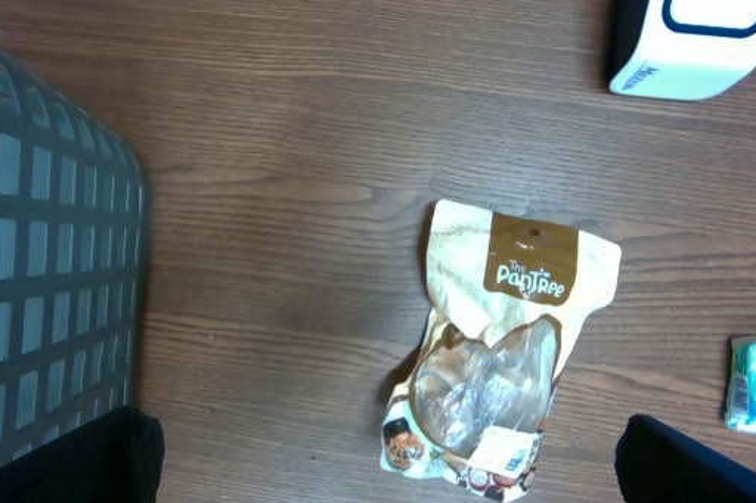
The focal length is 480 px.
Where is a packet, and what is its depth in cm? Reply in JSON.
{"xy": [520, 272], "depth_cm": 35.2}
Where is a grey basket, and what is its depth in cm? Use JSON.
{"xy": [28, 191], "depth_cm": 22.2}
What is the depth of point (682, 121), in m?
0.395
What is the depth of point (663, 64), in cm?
33.5
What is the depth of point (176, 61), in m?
0.388
